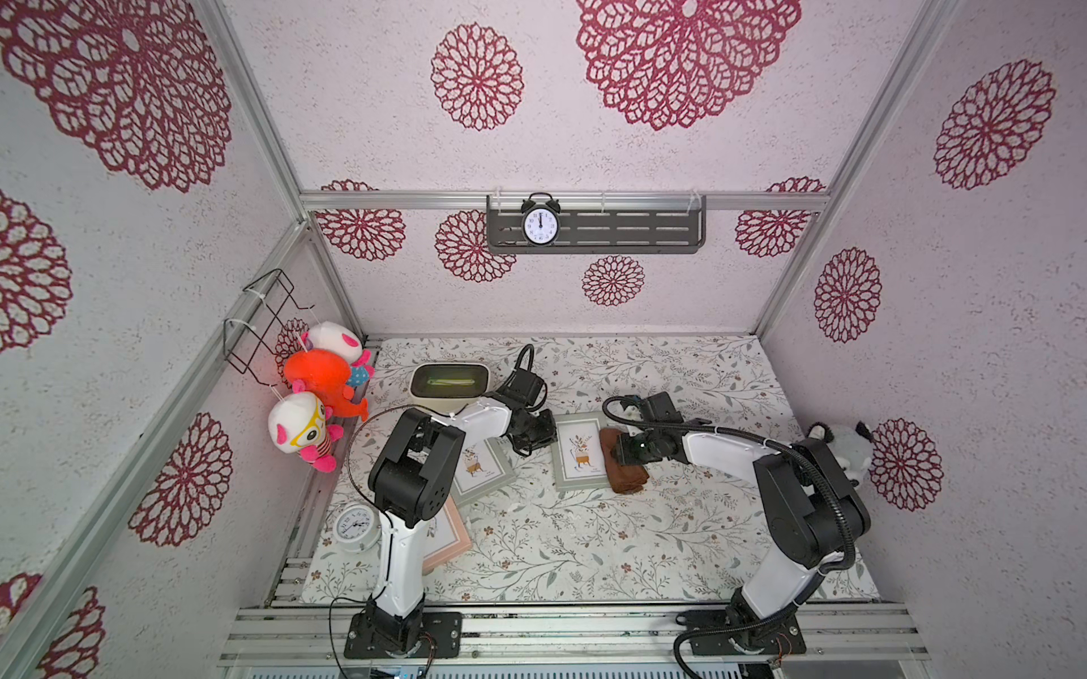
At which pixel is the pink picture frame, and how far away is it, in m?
(447, 537), 0.862 m
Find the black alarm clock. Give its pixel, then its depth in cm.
(540, 223), 91.3 cm
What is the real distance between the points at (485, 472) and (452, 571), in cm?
21.2
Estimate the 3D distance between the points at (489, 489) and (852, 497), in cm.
65.2
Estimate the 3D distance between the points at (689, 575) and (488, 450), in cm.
49.4
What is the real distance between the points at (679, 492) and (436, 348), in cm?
75.0
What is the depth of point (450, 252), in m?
1.072
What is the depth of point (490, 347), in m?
1.221
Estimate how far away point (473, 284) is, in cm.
114.7
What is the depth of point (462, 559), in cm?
84.4
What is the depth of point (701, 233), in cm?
93.3
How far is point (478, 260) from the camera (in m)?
1.089
